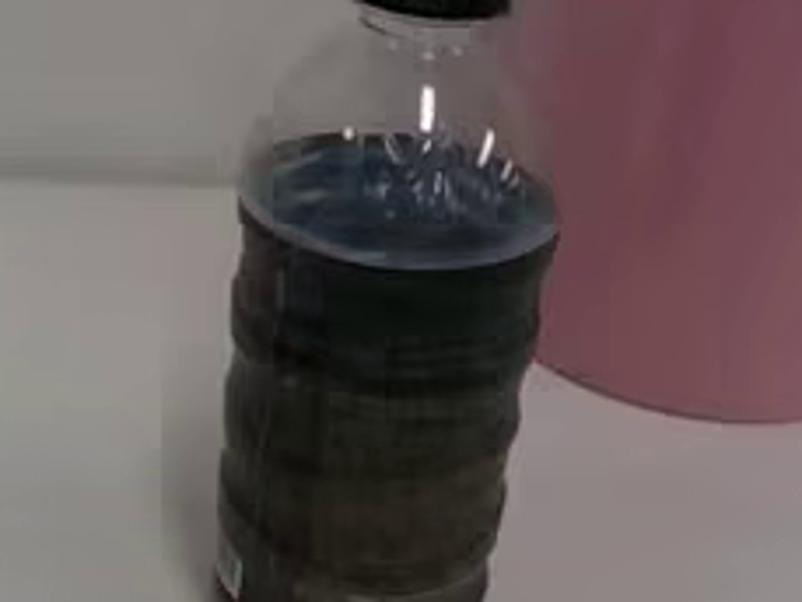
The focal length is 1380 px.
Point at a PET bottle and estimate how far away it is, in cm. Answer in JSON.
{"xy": [379, 341], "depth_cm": 27.6}
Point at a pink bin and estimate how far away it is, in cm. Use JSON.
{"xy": [800, 15], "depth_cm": 38.2}
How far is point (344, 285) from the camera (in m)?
0.272
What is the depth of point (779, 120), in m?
0.400
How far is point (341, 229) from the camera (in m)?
0.270
